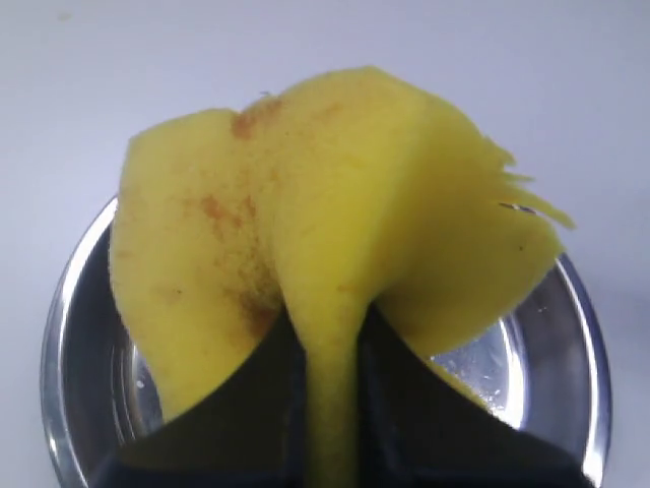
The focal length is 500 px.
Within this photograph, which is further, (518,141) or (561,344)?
(518,141)

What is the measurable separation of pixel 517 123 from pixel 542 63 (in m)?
0.07

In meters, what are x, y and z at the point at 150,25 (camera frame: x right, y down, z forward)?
(-0.119, -0.134, 0.347)

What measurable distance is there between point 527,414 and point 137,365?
0.17 meters

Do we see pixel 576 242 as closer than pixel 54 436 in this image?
No

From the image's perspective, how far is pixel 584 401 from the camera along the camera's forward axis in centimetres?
20.9

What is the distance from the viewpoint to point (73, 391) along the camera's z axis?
0.591ft

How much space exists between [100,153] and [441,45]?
0.24 metres

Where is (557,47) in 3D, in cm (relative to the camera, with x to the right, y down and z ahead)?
(17.4, -13.0, 37.7)

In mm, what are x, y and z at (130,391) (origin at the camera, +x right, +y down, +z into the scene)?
(-81, 71, 211)

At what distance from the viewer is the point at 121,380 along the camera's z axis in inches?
8.23

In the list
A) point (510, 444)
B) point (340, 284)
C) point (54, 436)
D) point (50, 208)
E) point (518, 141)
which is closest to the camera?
point (510, 444)

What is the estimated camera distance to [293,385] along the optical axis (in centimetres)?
7.9

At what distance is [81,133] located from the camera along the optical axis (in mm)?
294

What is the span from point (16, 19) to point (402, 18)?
0.27 metres

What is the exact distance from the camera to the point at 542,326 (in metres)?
0.24

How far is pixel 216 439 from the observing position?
0.204ft

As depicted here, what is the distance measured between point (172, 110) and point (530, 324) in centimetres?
23.7

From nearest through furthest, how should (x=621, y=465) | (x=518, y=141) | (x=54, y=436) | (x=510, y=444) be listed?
(x=510, y=444) → (x=54, y=436) → (x=621, y=465) → (x=518, y=141)

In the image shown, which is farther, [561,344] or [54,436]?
[561,344]

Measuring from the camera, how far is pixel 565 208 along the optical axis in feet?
0.98

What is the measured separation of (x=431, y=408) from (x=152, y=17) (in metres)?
0.35

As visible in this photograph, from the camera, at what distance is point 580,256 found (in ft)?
0.92
